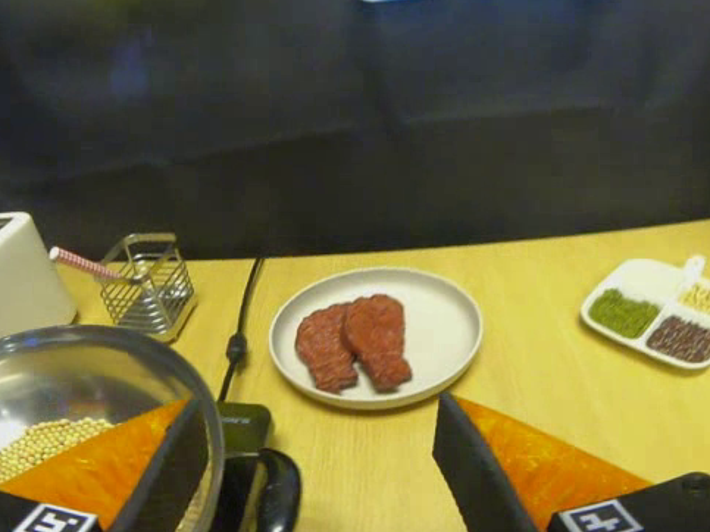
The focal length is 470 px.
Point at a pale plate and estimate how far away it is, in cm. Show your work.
Pixel: (437, 304)
Edges: (269, 338), (481, 338)
Span in pixels = 481 − 269 = 212 px
Real span ≈ 20.5 cm
Depth = focal length × real span ÷ span in pixels = 470 × 20.5 ÷ 212 = 45.4 cm
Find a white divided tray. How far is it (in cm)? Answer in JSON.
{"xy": [646, 278], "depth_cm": 43.9}
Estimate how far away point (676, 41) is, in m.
0.470
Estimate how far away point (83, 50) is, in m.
0.574
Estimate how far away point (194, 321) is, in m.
0.516
